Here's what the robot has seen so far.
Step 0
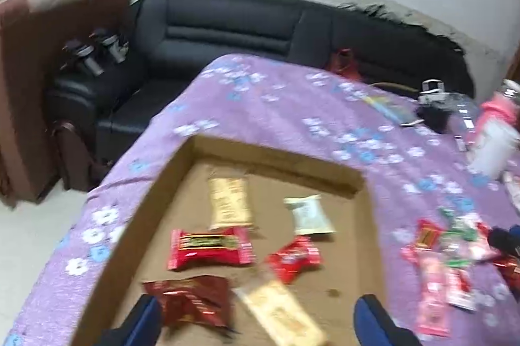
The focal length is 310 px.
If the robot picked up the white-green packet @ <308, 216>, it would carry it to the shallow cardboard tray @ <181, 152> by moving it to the left in the frame.
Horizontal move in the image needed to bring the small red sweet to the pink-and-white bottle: right.
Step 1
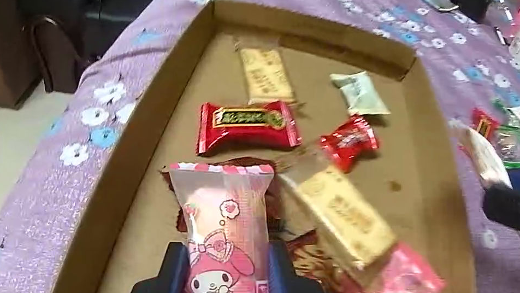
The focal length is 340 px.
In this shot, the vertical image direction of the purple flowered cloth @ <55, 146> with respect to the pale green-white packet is down.
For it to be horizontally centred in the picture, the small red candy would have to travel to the left.
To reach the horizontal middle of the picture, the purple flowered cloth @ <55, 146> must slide right.
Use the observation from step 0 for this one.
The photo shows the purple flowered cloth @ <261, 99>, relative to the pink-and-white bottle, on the left.
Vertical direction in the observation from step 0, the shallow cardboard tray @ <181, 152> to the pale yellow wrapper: down.
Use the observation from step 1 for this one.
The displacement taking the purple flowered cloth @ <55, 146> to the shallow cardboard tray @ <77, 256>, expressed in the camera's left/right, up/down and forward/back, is 0.047 m to the right, 0.054 m down and 0.066 m back.
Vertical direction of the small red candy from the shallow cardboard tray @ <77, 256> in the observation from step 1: up
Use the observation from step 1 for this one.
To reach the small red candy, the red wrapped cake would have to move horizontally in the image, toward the right.
